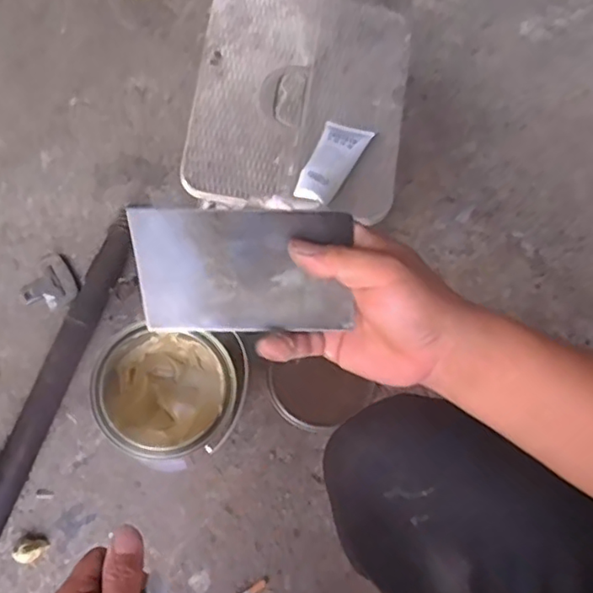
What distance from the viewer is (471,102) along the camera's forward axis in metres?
0.982

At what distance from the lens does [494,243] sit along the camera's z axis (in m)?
0.932

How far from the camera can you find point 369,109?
27.15 inches

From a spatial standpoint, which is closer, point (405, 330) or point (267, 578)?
point (405, 330)

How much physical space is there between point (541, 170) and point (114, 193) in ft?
2.234

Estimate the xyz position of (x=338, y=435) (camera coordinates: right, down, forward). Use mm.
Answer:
(35, 120, 494)

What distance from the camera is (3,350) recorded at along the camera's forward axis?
76.4 centimetres

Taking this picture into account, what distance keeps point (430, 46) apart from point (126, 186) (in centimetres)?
56.5

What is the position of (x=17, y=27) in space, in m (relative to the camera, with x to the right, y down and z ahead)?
(-0.443, -0.421, 0.943)

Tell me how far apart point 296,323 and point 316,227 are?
6.0 centimetres

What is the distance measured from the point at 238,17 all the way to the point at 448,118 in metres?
0.393

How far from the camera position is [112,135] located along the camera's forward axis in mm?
900

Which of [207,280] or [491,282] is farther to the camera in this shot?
[491,282]

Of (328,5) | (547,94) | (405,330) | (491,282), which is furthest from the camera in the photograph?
(547,94)

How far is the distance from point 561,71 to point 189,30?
619 mm

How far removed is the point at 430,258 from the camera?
0.933 m

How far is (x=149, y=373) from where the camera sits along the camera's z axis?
2.419 feet

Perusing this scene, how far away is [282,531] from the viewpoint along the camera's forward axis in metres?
0.719

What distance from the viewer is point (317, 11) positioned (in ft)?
2.370

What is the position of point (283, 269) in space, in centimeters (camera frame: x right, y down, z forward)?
(-0.9, -1.6, 36.3)

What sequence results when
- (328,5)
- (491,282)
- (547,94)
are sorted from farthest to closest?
(547,94) → (491,282) → (328,5)

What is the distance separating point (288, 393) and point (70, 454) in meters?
0.301

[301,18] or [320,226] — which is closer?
[320,226]
